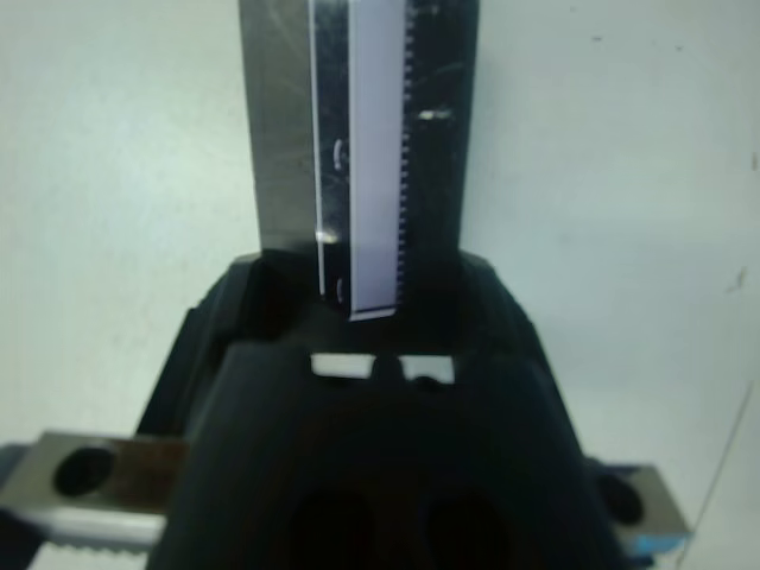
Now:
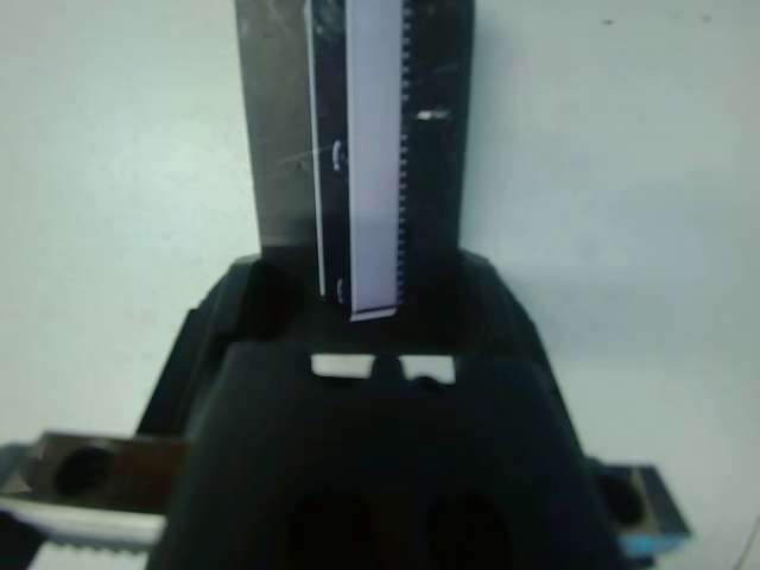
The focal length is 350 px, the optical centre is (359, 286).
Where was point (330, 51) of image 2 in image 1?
moved
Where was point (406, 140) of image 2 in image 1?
moved
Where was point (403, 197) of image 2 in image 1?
moved
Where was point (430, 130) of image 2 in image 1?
moved
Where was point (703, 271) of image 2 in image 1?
[659, 254]
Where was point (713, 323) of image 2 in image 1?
[664, 302]
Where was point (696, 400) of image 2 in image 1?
[646, 370]
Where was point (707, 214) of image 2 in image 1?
[666, 205]
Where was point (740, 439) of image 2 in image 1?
[683, 414]
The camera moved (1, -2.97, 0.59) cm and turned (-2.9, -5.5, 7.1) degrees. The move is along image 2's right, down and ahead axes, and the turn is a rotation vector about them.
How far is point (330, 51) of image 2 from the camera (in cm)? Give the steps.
Match in image 1: it moved, so can't triangulate
Estimated depth ≈ 8.1 cm
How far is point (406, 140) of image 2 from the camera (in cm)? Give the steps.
Match in image 1: it moved, so can't triangulate
Estimated depth ≈ 8.7 cm
